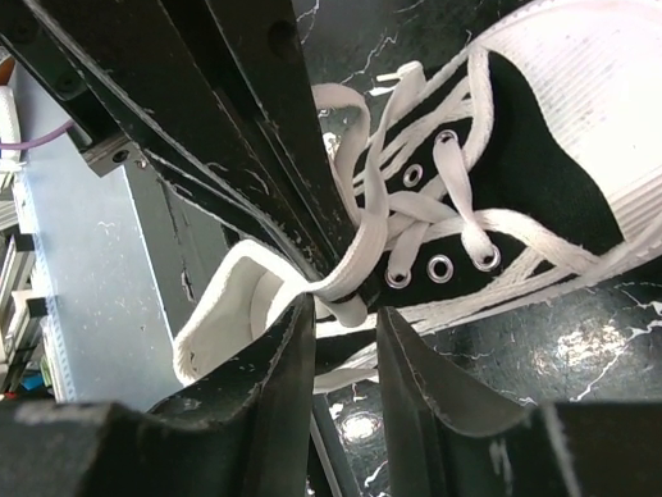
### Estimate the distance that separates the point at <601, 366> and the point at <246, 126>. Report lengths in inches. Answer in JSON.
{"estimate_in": 5.9}

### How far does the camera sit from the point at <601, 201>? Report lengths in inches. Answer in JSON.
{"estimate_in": 5.2}

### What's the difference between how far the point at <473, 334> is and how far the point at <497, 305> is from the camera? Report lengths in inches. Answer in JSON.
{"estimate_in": 2.2}

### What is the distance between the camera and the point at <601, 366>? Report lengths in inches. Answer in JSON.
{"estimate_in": 7.0}

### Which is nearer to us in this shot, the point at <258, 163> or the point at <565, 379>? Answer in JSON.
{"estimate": "point at <258, 163>"}

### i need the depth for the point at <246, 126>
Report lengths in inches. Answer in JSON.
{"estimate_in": 4.9}

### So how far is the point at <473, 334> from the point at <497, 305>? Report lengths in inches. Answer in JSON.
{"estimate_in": 2.4}

